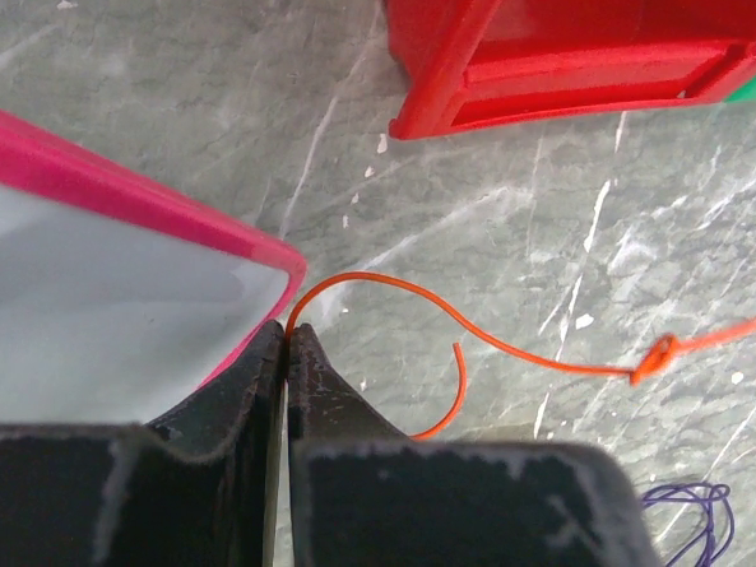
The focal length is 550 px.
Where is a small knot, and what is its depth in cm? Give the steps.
Pixel: (661, 356)
Endpoints: (637, 383), (675, 337)
Size in the image = sqrt((675 - 637)^2 + (383 - 337)^2) = 60 px
True size: about 2.9 cm
Distance = focal length * true size / size in the image = 550 * 2.9 / 60 = 26.6 cm
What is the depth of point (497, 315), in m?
0.233
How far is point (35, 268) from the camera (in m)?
0.065
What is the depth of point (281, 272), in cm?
14.1
